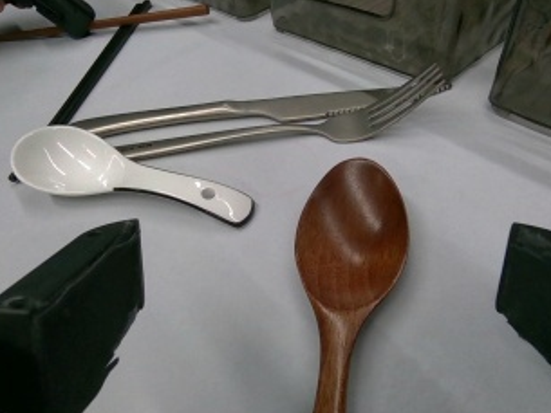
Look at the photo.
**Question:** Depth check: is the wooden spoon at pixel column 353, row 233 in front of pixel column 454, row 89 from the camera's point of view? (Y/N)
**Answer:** Y

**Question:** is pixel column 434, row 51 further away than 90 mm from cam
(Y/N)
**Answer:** Y

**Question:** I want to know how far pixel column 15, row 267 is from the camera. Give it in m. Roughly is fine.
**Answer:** 0.18 m

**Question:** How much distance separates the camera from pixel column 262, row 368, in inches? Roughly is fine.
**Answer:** 5 in

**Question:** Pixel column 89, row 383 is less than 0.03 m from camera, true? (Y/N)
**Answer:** N

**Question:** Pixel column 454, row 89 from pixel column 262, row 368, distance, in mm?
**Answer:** 177 mm

